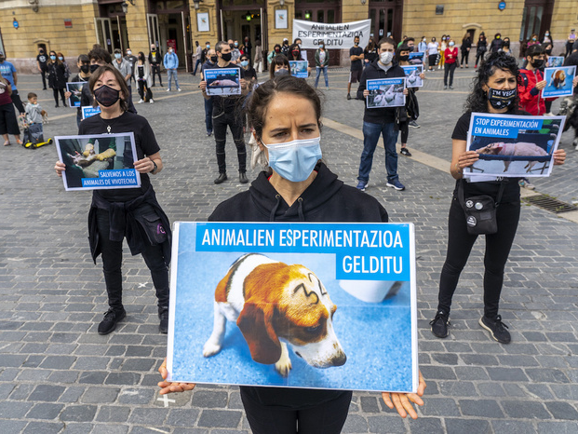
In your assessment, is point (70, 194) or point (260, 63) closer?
point (70, 194)

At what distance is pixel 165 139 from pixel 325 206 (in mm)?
10402

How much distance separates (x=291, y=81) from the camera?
6.40 feet

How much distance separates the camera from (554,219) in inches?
246

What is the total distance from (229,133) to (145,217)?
28.8 feet

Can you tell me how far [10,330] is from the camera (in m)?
4.04

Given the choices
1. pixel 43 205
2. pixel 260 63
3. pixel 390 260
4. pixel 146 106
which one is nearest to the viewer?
pixel 390 260

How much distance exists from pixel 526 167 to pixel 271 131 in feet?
7.19

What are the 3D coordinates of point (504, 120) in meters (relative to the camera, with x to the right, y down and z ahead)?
(1.49, -0.67, 3.13)

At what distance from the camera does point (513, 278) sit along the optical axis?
476 cm

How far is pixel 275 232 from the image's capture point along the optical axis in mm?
1774

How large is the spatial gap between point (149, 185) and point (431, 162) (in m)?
6.53

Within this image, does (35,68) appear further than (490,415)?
Yes

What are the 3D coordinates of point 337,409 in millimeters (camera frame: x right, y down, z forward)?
(214, 852, 1995)

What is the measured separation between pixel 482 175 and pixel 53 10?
33.5 metres

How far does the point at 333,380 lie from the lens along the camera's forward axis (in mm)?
1724

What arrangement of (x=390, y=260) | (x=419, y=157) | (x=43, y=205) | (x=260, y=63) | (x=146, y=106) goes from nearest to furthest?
(x=390, y=260) → (x=43, y=205) → (x=419, y=157) → (x=146, y=106) → (x=260, y=63)

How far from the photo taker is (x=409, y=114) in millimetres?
8176

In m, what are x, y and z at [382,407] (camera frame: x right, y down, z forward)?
(0.65, 1.33, 3.16)

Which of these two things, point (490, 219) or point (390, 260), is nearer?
point (390, 260)

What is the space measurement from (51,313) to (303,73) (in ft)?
33.0

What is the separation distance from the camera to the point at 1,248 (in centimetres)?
568

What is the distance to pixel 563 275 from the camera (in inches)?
189
